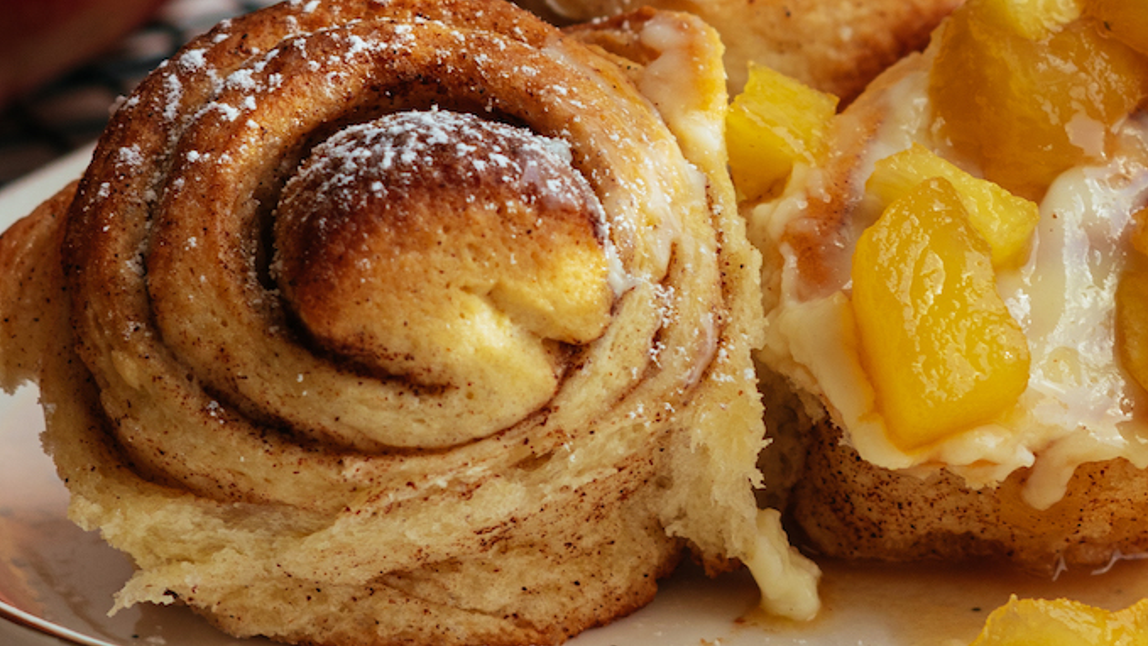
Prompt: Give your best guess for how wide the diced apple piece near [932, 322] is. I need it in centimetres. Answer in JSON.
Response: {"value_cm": 1.6}

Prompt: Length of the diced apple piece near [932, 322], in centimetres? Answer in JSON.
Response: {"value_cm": 2.5}

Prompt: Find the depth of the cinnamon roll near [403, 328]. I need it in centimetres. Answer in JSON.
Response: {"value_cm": 47.1}

